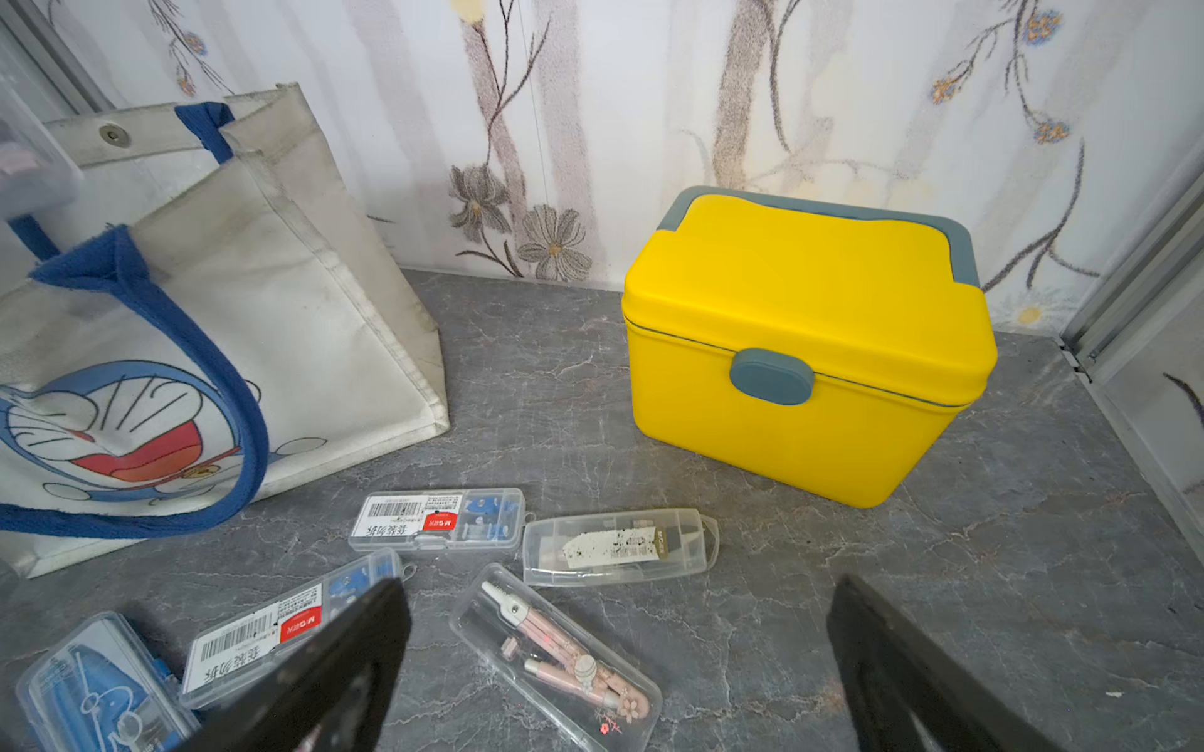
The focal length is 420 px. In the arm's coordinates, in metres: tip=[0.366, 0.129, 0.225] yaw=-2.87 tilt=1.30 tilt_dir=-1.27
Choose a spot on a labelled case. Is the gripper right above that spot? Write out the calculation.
Labelled case: pixel (612, 546)
Going straight down, the gripper lands: below the image
Offset right in the image ≈ -0.013 m
Offset up in the image ≈ 0.104 m
Image right, in the arm's axes = (cos(yaw), sin(yaw)) = (cos(-2.87), sin(-2.87)) = (-0.963, -0.268)
Image up, in the arm's axes = (-sin(yaw), cos(yaw)) = (0.268, -0.963)
Move = offset right × image right + offset up × image up = -0.013 × (-0.963, -0.268) + 0.104 × (0.268, -0.963) = (0.040, -0.097) m
Target = tip + move = (0.366, 0.129) + (0.040, -0.097) = (0.406, 0.032) m
Length of the move = √(0.040² + (-0.097)²) = 0.105 m
Lined up (within 0.02 m)? 0.105 ≥ 0.02, so no
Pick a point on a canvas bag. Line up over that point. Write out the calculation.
Canvas bag: pixel (135, 398)
Going straight down, the gripper lands: below the image
Offset right in the image ≈ -0.268 m
Offset up in the image ≈ 0.122 m
Image right, in the arm's axes = (cos(yaw), sin(yaw)) = (cos(-2.87), sin(-2.87)) = (-0.963, -0.268)
Image up, in the arm's axes = (-sin(yaw), cos(yaw)) = (0.268, -0.963)
Move = offset right × image right + offset up × image up = -0.268 × (-0.963, -0.268) + 0.122 × (0.268, -0.963) = (0.291, -0.046) m
Target = tip + move = (0.366, 0.129) + (0.291, -0.046) = (0.657, 0.083) m
Length of the move = √(0.291² + (-0.046)²) = 0.295 m
Already lined up (within 0.02 m)? 0.295 ≥ 0.02, so no
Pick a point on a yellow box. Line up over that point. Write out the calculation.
Yellow box: pixel (813, 338)
Going straight down, the gripper lands: below the image
Offset right in the image ≈ 0.107 m
Offset up in the image ≈ 0.150 m
Image right, in the arm's axes = (cos(yaw), sin(yaw)) = (cos(-2.87), sin(-2.87)) = (-0.963, -0.268)
Image up, in the arm's axes = (-sin(yaw), cos(yaw)) = (0.268, -0.963)
Move = offset right × image right + offset up × image up = 0.107 × (-0.963, -0.268) + 0.150 × (0.268, -0.963) = (-0.063, -0.173) m
Target = tip + move = (0.366, 0.129) + (-0.063, -0.173) = (0.303, -0.044) m
Length of the move = √((-0.063)² + (-0.173)²) = 0.184 m
Already lined up (within 0.02 m)? 0.184 ≥ 0.02, so no
